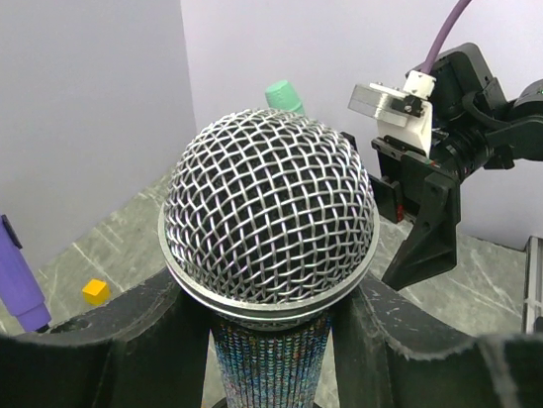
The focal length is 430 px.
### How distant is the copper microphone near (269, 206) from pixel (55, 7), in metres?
0.663 metres.

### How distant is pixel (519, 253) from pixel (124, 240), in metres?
0.679 metres.

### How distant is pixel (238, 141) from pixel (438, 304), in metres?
0.610 metres.

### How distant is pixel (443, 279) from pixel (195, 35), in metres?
0.643 metres.

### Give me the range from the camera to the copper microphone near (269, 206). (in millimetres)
90 millimetres.

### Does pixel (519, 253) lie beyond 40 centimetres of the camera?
Yes.

